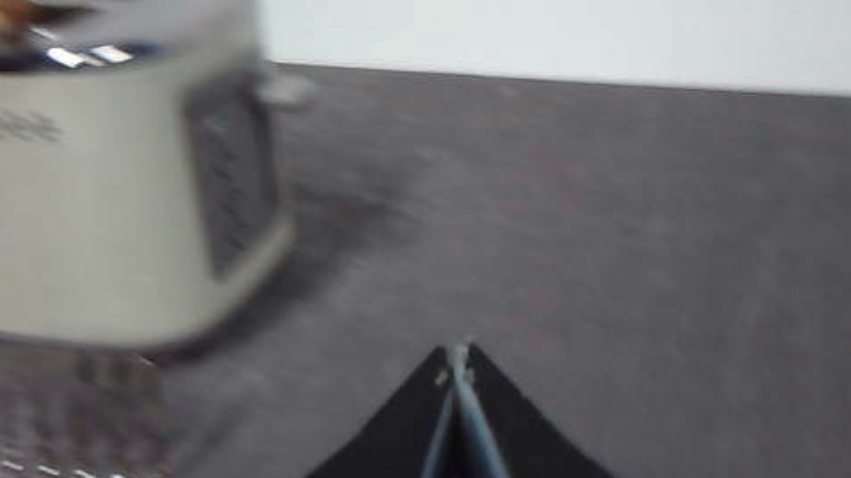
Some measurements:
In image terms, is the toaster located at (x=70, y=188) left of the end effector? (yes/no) Yes.
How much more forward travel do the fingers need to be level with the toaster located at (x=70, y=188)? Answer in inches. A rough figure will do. 10
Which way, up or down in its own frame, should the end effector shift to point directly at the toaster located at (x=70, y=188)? down
